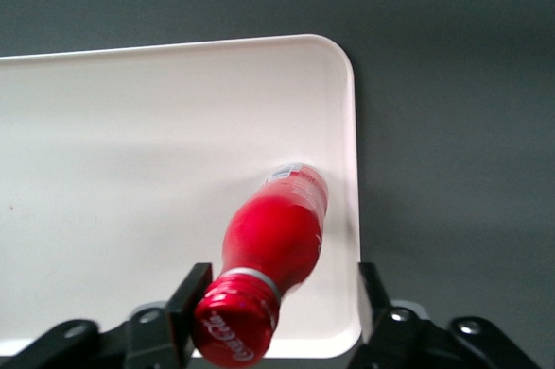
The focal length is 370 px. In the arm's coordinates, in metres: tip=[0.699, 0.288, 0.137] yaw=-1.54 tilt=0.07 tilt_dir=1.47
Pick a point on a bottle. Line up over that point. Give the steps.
Bottle: at (280, 238)
Where the gripper would land: (280, 278)
Gap right in the picture ≈ 0.002 m
Gap up in the picture ≈ 0.020 m
Picture right, in the arm's axes = (cos(yaw), sin(yaw)) = (cos(-1.54), sin(-1.54)) = (0.031, -1.000)
Picture up, in the arm's axes = (-sin(yaw), cos(yaw)) = (1.000, 0.031)
Move = gap right * picture right + gap up * picture up = 0.002 * (0.031, -1.000) + 0.020 * (1.000, 0.031) = (0.020, -0.001) m
New position = tip + move = (0.699, 0.288) + (0.020, -0.001) = (0.719, 0.287) m
Length of the move = sqrt(0.020^2 + (-0.001)^2) = 0.02002 m
Lined up before moving (within 0.02 m)? 0.02002 >= 0.02, so no
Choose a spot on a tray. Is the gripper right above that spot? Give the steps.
Tray: at (138, 163)
Where the gripper would land: (280, 278)
Gap right in the picture ≈ -0.140 m
Gap up in the picture ≈ 0.029 m
Picture right, in the arm's axes = (cos(yaw), sin(yaw)) = (cos(-1.54), sin(-1.54)) = (0.031, -1.000)
Picture up, in the arm's axes = (-sin(yaw), cos(yaw)) = (1.000, 0.031)
Move = gap right * picture right + gap up * picture up = -0.140 * (0.031, -1.000) + 0.029 * (1.000, 0.031) = (0.025, 0.141) m
New position = tip + move = (0.699, 0.288) + (0.025, 0.141) = (0.724, 0.429) m
Length of the move = sqrt(0.025^2 + 0.141^2) = 0.143 m
Lined up (within 0.02 m)? 0.143 >= 0.02, so no
